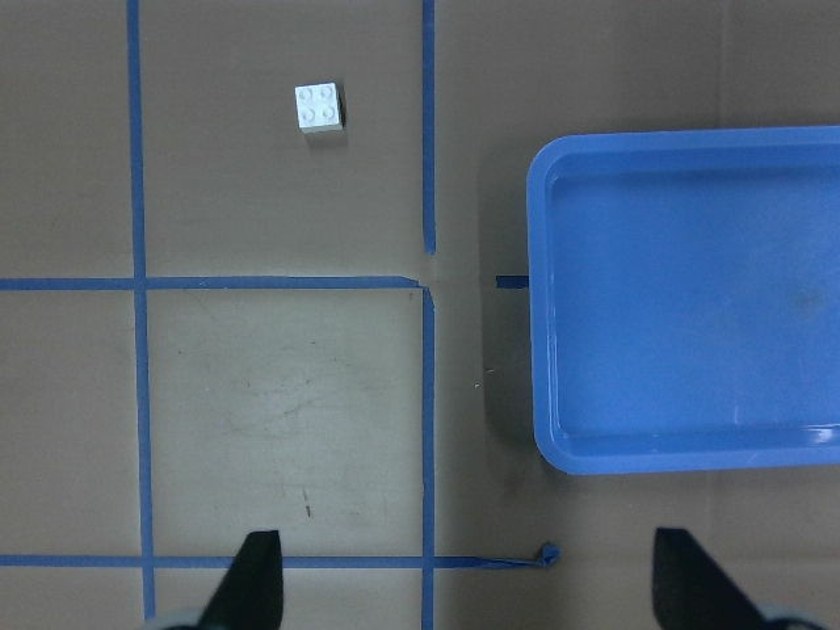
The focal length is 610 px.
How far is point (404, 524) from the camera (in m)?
0.523
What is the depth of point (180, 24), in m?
0.497
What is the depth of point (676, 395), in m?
0.512
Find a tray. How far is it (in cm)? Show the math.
Position in the image: (684, 248)
Edges: (682, 131), (692, 469)
Size in the image = √((692 − 682)² + (469 − 131)²) = 338 px
Physical size ≈ 26.6 cm
Distance = focal length × physical size ÷ size in the image = 610 × 26.6 ÷ 338 = 48.0 cm
